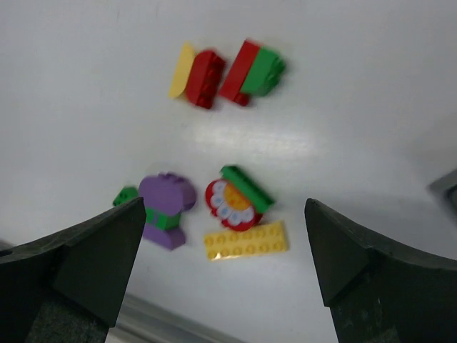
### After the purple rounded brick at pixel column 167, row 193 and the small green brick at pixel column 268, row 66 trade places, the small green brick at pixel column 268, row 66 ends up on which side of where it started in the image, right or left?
left

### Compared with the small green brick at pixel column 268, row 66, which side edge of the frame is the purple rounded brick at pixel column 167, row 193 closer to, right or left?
left

